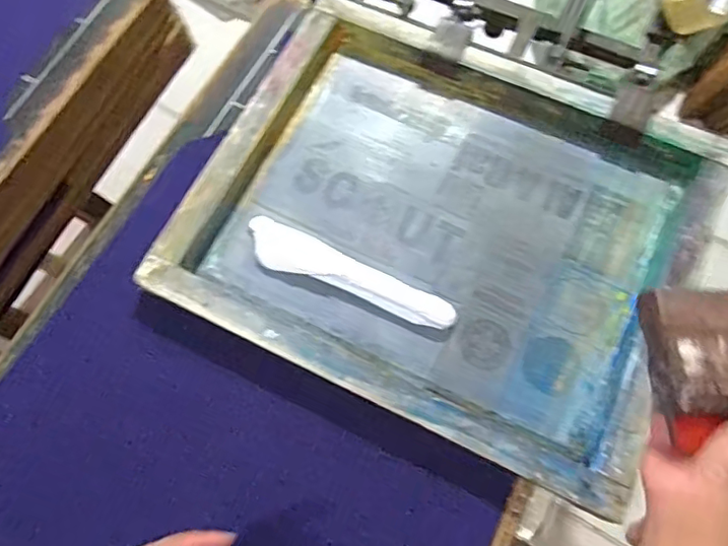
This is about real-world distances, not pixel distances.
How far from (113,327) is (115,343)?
20 mm

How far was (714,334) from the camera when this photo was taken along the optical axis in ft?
1.457

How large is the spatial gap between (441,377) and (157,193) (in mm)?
420

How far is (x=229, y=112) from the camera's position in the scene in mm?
772

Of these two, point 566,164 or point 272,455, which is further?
point 566,164

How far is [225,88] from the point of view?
0.799 meters

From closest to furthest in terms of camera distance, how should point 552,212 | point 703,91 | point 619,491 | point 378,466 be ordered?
point 619,491 < point 378,466 < point 552,212 < point 703,91

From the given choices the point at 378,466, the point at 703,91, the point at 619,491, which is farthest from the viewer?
the point at 703,91

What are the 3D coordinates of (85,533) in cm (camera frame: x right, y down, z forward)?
(-30.5, 28.5, 63.4)

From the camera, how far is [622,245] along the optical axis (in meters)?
0.715

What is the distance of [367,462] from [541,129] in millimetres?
493

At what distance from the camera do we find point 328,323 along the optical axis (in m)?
0.681

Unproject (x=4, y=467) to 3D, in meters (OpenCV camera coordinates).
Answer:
(-0.401, 0.216, 0.639)

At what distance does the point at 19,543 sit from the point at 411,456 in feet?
1.424

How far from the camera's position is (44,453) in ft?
2.142

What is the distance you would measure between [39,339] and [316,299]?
1.089 ft

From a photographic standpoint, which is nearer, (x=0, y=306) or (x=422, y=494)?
(x=422, y=494)

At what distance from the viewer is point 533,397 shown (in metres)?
0.665

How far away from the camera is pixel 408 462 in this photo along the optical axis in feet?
2.161

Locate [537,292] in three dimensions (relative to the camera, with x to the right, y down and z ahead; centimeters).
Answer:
(20.7, 2.3, 69.5)

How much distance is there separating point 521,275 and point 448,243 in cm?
9.5

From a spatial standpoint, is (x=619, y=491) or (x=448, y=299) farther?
(x=448, y=299)

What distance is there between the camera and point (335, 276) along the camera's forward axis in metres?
0.689
